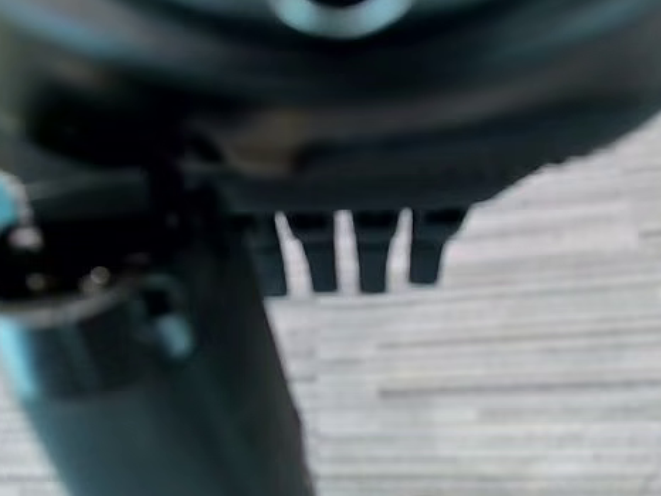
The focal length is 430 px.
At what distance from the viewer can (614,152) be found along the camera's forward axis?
2.210 ft

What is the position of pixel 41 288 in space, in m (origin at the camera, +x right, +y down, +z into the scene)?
(-0.050, 0.007, 0.079)

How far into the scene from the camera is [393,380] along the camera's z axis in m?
0.614

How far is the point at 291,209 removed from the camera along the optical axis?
76 millimetres

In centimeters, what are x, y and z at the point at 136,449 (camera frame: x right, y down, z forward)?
(-3.4, 3.6, 7.6)

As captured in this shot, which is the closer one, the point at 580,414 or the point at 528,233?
the point at 580,414

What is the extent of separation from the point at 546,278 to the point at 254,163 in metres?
0.660

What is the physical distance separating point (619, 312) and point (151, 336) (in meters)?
0.689

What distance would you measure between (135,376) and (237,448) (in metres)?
0.027

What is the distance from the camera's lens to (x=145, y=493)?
8.0 centimetres

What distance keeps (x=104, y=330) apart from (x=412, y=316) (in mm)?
605

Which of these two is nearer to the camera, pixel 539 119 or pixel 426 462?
pixel 539 119

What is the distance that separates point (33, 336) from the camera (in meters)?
0.068

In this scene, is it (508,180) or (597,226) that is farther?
(597,226)

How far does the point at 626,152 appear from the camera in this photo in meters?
0.666

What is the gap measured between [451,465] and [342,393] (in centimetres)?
18.6

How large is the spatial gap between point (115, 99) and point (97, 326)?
34mm

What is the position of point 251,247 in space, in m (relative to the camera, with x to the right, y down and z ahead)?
(-0.019, 0.000, 0.105)

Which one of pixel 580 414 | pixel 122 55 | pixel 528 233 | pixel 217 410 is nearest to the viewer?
pixel 122 55

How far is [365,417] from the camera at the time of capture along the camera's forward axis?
604 millimetres

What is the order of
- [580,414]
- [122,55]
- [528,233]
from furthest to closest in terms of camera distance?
[528,233], [580,414], [122,55]

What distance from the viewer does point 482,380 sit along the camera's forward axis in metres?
0.593

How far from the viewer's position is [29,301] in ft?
0.236
